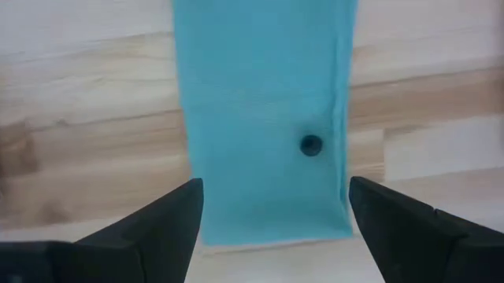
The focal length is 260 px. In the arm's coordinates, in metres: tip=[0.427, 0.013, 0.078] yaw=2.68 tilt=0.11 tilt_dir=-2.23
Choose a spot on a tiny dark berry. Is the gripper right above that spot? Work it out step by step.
Tiny dark berry: at (310, 145)
Going straight down, the gripper lands at: (265, 142)
Error right in the image ≈ 0.033 m
Error up in the image ≈ -0.001 m
Image right, in the arm's axes = (cos(yaw), sin(yaw)) = (cos(2.68), sin(2.68)) = (-0.895, 0.445)
Image up, in the arm's axes = (-sin(yaw), cos(yaw)) = (-0.445, -0.895)
Move = error right × image right + error up × image up = 0.033 × (-0.895, 0.445) + (-0.001) × (-0.445, -0.895) = (-0.029, 0.016) m
Target = tip + move = (0.427, 0.013) + (-0.029, 0.016) = (0.398, 0.029) m
Length of the move = √((-0.029)² + 0.016²) = 0.033 m
Lined up (within 0.02 m)? 0.033 ≥ 0.02, so no
